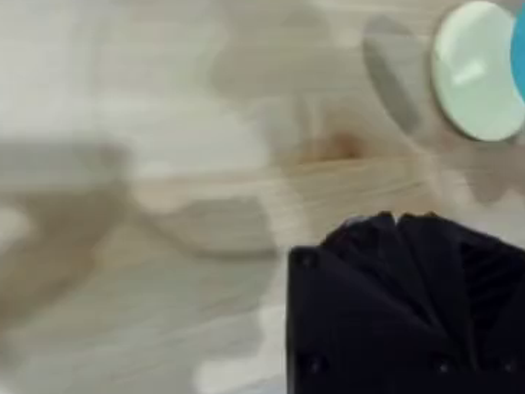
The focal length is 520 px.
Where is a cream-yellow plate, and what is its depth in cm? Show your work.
Pixel: (479, 97)
Edge pixels: (466, 4), (488, 140)
Size in pixels = sqrt((488 - 466)^2 + (140 - 4)^2) = 138 px
True size ≈ 11.1 cm
Depth = focal length * true size / size in pixels = 520 * 11.1 / 138 = 41.8 cm
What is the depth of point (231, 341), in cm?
33.4
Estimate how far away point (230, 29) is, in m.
0.335
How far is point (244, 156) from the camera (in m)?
0.339
